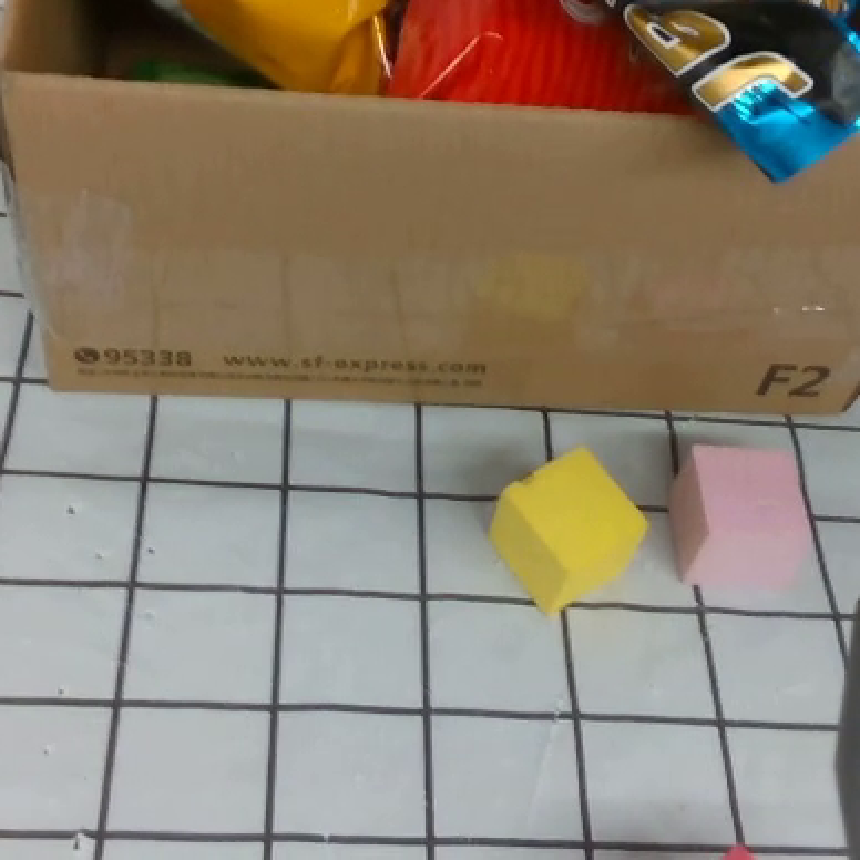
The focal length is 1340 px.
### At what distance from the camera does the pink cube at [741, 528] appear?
Approx. 44.7 cm

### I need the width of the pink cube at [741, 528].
Approx. 4.7 cm

